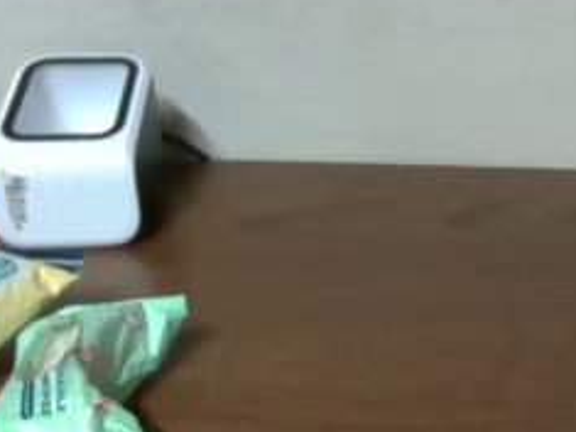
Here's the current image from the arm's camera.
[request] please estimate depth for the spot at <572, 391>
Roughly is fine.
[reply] 36 centimetres.
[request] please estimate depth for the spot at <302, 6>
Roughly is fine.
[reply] 58 centimetres.
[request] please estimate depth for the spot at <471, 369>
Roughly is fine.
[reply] 38 centimetres.
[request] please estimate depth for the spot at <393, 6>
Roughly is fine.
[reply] 56 centimetres.
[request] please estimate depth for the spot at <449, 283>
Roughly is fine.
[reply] 45 centimetres.
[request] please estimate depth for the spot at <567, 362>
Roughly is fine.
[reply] 38 centimetres.
